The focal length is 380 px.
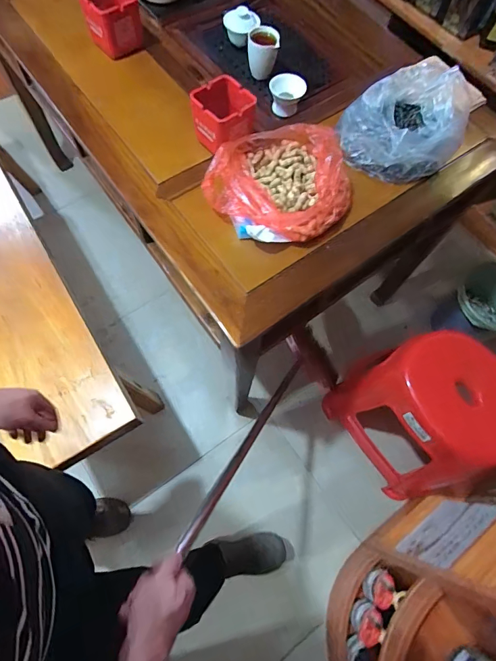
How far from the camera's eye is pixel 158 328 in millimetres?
1487

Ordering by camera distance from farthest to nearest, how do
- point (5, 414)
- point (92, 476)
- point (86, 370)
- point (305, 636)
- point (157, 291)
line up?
point (157, 291), point (92, 476), point (305, 636), point (86, 370), point (5, 414)

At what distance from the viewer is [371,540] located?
3.929 ft

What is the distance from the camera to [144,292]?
154.8 cm

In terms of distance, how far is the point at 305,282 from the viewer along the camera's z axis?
67.7cm

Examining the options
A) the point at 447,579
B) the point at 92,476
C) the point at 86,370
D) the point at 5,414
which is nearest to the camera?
the point at 5,414

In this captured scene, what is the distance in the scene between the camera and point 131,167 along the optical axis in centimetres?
76.5

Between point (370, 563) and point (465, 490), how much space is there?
0.402m

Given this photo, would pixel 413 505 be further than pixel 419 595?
Yes

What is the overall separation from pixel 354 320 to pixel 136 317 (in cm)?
91.5

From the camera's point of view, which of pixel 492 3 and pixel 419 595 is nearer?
pixel 419 595

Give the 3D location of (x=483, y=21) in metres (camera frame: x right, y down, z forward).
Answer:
(0.882, -1.157, 1.425)

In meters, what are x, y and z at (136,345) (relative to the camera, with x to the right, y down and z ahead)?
(-0.426, 0.056, 1.459)

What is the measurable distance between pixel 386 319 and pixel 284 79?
1.027m

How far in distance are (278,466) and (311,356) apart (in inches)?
15.76

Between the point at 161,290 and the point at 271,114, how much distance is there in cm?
84.2

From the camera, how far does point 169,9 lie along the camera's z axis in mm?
1012

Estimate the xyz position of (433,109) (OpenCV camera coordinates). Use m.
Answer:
(0.377, -0.450, 0.774)

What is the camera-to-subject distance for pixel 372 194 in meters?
0.761

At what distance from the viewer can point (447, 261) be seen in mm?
1695

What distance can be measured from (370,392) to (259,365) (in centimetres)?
48.3

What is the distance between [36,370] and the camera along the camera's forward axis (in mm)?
902

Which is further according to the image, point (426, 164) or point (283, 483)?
point (283, 483)
